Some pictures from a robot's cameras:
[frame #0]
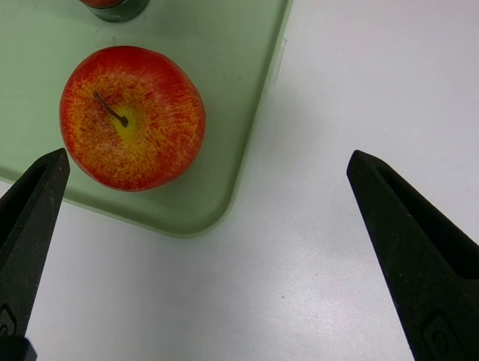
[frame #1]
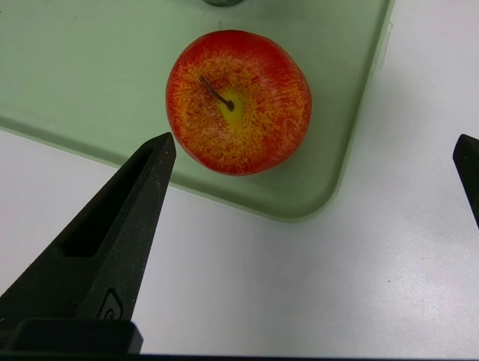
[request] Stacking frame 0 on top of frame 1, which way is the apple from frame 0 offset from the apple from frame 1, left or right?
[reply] Left.
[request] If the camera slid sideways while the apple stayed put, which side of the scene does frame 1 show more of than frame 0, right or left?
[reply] Left.
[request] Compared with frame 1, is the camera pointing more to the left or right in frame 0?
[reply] Right.
